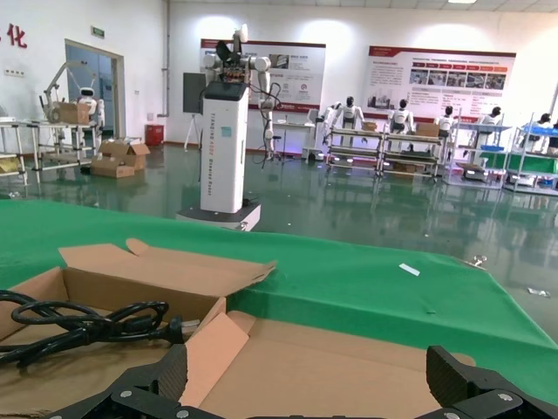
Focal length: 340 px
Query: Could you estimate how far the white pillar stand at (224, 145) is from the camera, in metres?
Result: 2.519 metres
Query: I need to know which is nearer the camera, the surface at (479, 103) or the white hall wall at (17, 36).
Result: the white hall wall at (17, 36)
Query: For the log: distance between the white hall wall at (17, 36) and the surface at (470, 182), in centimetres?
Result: 702.7 centimetres
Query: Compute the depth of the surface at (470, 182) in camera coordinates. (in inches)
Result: 226.4 inches
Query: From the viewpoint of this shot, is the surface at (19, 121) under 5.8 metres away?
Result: yes
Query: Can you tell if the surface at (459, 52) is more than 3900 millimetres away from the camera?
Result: yes
